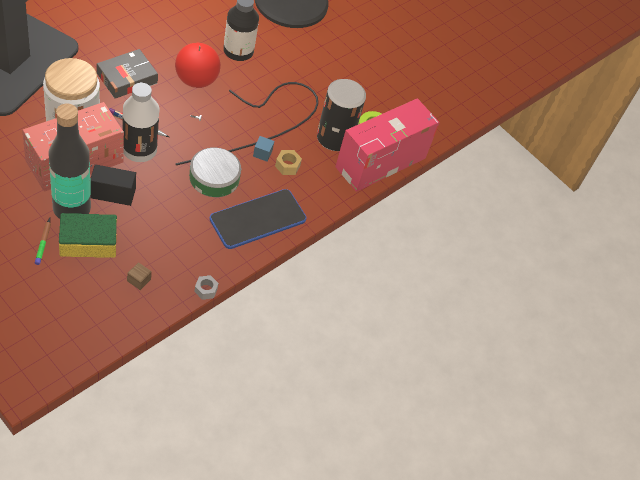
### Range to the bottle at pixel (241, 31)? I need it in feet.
Close to 6.1 feet.

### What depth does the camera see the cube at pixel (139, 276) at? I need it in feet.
Around 5.2 feet.

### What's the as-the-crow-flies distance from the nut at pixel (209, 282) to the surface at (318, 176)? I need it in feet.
They're about 1.0 feet apart.

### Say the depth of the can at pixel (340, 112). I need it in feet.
Depth: 5.7 feet.

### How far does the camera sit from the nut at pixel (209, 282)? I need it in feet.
Approximately 5.3 feet.

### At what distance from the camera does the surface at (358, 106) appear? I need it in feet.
Maybe 5.7 feet.

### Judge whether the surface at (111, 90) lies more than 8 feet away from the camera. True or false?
False

